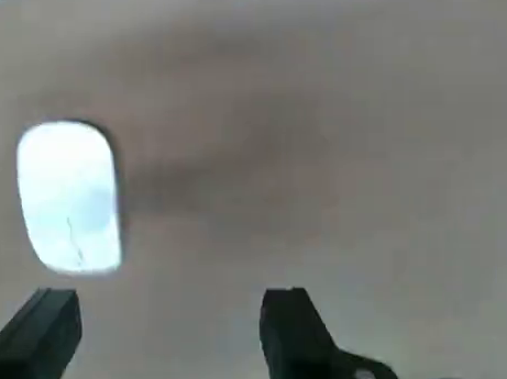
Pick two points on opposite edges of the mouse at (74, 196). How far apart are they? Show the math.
Real size ≈ 6.3 cm
Opposite edges: (20, 201), (116, 194)
Apparent size = √((116 − 20)² + (201 − 194)²) = 96 px
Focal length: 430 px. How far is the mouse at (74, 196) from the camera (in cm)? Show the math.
Distance = focal length × real size / apparent size = 430 × 6.3 / 96 = 28.2 cm
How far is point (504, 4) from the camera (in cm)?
23.0
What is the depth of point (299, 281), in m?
0.316
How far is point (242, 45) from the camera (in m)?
0.238
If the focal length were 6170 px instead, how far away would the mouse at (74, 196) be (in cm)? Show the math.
Distance = focal length × real size / apparent size = 6170 × 6.3 / 96 = 404.9 cm
